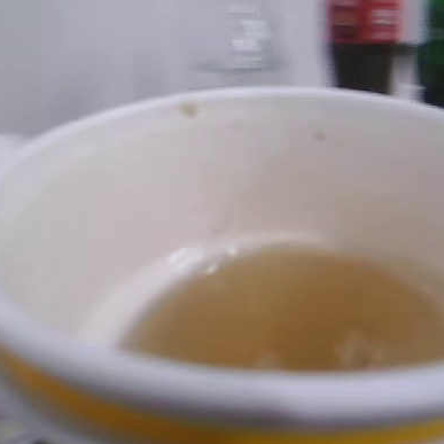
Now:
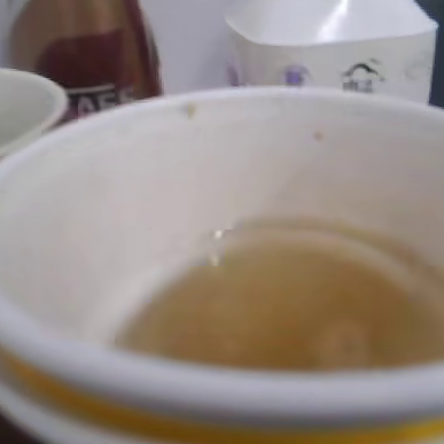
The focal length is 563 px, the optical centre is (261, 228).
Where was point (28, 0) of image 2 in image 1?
out of view
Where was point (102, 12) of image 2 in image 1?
out of view
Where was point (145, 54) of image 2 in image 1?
out of view
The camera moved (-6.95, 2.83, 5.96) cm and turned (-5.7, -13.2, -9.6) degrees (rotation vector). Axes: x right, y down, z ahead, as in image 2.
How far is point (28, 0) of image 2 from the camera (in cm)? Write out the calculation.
In image 1: out of view, so can't triangulate
Depth ≈ 19.8 cm
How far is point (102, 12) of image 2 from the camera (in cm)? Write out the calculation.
In image 1: out of view, so can't triangulate
Depth ≈ 20.1 cm
